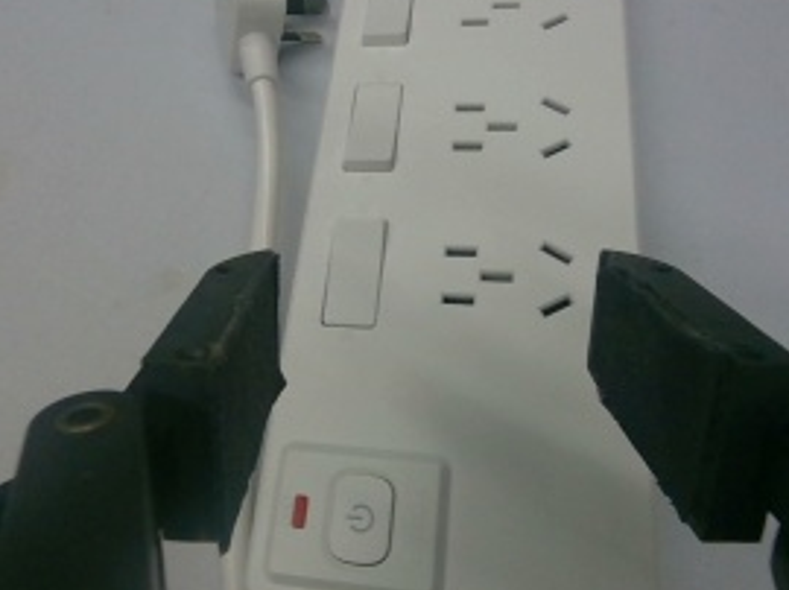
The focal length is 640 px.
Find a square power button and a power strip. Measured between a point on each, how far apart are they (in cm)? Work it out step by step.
Square power button: pixel (355, 541), depth: about 13.5 cm
Power strip: pixel (454, 489), depth: about 13.7 cm
Difference in the image plane: about 2.4 cm
Depth difference = 13.7 - 13.5 = 0.2 cm
Distance = sqrt(difference in the image plane^2 + depth difference^2) = sqrt(2.4^2 + 0.2^2) = 2.4 cm
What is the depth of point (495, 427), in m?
0.142
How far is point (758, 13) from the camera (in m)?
0.208
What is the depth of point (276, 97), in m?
0.201
